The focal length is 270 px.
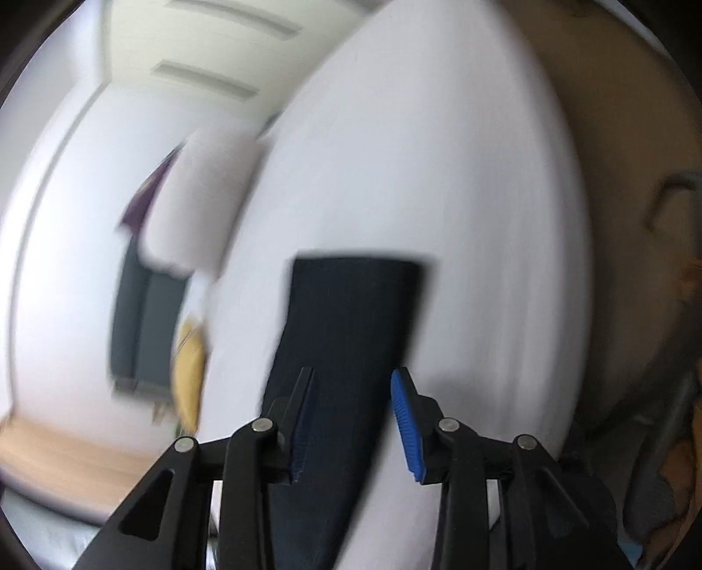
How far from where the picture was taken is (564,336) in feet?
0.301

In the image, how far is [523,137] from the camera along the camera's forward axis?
0.389 feet

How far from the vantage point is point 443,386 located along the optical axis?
0.141 m

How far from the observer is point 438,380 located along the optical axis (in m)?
0.144

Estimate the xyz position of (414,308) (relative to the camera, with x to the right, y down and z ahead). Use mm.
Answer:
(41, 2, 169)

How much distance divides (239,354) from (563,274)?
531 millimetres

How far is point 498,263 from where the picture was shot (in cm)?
12.9

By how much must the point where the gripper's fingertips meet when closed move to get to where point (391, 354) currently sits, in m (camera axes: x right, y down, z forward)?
(0.024, -0.006, 0.033)

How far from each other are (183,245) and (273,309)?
712 millimetres

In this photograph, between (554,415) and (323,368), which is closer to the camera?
(554,415)

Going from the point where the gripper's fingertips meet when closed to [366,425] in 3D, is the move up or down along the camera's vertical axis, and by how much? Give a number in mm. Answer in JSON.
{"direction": "down", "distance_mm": 38}

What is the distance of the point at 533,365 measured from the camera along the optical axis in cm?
10.2

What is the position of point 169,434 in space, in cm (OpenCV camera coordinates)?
(-158.0, 112.7, 175.7)

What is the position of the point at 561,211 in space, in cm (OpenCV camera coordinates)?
(10.7, -4.7, 9.9)

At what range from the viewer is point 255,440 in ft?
0.223

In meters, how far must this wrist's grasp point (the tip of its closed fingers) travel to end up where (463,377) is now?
0.059

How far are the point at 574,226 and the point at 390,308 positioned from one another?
0.392ft

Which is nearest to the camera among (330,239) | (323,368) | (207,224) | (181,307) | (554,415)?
(554,415)

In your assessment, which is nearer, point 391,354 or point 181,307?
point 391,354

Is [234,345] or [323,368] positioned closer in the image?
[323,368]

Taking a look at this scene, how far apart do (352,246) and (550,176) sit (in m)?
0.180

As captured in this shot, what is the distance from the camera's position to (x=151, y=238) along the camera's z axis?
81.4 centimetres

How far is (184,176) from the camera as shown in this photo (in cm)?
78.2

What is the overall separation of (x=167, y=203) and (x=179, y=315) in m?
1.235

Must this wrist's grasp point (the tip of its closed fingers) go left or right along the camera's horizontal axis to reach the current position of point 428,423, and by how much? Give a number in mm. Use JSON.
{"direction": "right", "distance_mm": 24}

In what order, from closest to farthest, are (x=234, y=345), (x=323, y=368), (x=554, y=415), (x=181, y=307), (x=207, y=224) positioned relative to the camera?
(x=554, y=415) → (x=323, y=368) → (x=234, y=345) → (x=207, y=224) → (x=181, y=307)

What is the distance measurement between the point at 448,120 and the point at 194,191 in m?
0.943
